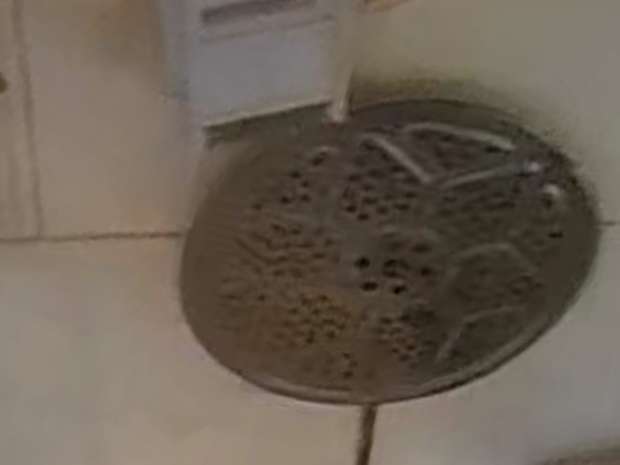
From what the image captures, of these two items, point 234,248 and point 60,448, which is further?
point 60,448

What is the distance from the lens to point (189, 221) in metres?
0.81

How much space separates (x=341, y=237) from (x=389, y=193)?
0.156 feet

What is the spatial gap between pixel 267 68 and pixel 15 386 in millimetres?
403

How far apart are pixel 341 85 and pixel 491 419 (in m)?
0.40

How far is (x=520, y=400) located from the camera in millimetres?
1008

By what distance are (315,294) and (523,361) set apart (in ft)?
0.71

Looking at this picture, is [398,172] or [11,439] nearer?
[398,172]

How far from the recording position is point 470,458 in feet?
3.40

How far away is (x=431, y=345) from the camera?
0.90 metres

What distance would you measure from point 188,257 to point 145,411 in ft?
0.66

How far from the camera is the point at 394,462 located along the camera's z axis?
1036 mm

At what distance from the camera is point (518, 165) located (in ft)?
2.65

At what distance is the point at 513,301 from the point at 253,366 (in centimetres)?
19.1

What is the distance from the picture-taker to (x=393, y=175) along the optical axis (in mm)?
791

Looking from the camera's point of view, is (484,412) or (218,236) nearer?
(218,236)

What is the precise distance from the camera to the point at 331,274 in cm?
84.6

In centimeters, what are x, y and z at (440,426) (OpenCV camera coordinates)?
(10.7, 15.9, 102.2)

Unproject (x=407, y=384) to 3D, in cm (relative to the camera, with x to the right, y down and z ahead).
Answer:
(7.1, 11.1, 91.9)

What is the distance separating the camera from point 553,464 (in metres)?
1.04

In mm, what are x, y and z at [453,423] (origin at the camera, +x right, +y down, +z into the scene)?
(117, 156, 1020)
